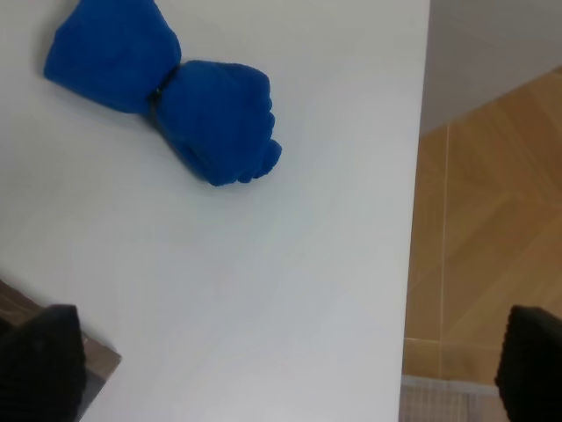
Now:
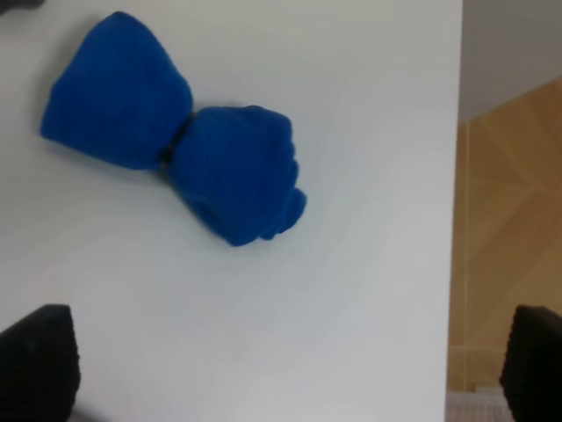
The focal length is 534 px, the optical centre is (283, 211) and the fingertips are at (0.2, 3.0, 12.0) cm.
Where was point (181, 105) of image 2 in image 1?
[169, 54]
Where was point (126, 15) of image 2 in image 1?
out of view
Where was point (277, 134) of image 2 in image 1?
[256, 87]
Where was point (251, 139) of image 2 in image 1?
[232, 89]
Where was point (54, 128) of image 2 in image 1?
[55, 68]
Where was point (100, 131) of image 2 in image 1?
[97, 72]
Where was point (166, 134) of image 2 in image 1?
[154, 79]
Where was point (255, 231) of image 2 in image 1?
[233, 171]
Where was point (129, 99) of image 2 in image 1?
[123, 45]
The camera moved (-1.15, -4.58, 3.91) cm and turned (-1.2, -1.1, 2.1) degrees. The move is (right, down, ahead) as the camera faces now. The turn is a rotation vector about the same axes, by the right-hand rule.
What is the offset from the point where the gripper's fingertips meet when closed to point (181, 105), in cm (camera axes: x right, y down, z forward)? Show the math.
Match in image 1: (169, 54)
Lens distortion: small
Without the rotation = (169, 54) rotated by (1.2, 1.1, -2.1) degrees = (173, 47)
Shift in y = 47 - 105 = -58 px
Pixels from centre = 47 - 211 = -164 px
Depth = (focal length * move down - pixels from centre * move ahead) / shift = (534 * (-4.58) - (-164) * 3.91) / (-58) = (-2445.72 - (-641.24)) / (-58) = -1804.48 / (-58) = 31.1 cm
Right of the camera = (x - centre x) * depth / focal length = (181 - 283) * 31.1 / 534 = -5.9 cm
Down from the camera = (y - centre y) * depth / focal length = (105 - 211) * 31.1 / 534 = -6.2 cm
From the fingertips = (right, down, depth) - fingertips = (-5.9, -6.2, 31.1) - (0.2, 3.0, 12.0) = (-6.1, -9.2, 19.1) cm
If I closed now, would that point be between the fingertips? no
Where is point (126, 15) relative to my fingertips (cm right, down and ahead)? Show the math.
Match in image 1: out of view, so can't triangulate
Depth ~ 31.2 cm
Right of the camera ~ -9.1 cm
Down from the camera ~ -11.3 cm
From the fingertips = (right, down, depth) - fingertips = (-9.1, -11.3, 31.2) - (0.2, 3.0, 12.0) = (-9.3, -14.3, 19.2) cm
If I closed now, would that point be between the fingertips? no
